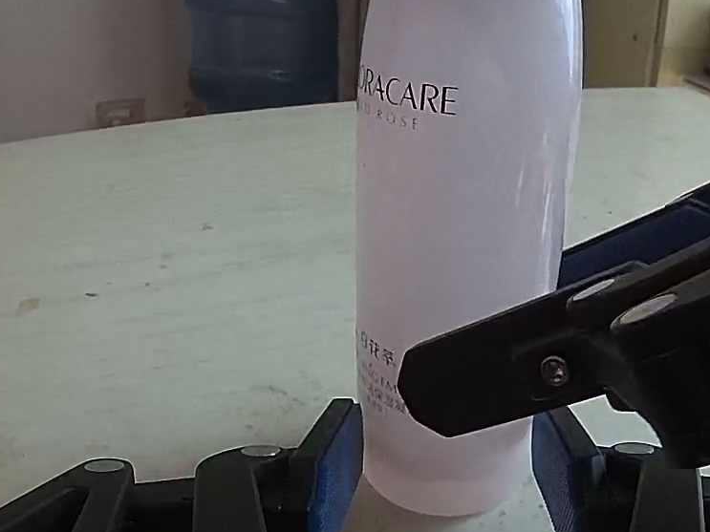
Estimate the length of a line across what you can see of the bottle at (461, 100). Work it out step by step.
Physical size ≈ 4.2 cm
Opposite edges: (357, 94), (579, 107)
Size in pixels = √((579 - 357)² + (107 - 94)²) = 222 px
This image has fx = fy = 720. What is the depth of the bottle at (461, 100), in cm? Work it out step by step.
Depth = focal length × physical size / size in pixels = 720 × 4.2 / 222 = 13.6 cm
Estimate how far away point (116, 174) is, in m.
0.35
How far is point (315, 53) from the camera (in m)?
1.03
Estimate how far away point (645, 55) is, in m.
1.05
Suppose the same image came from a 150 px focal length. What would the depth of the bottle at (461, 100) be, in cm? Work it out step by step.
Depth = focal length × physical size / size in pixels = 150 × 4.2 / 222 = 2.8 cm
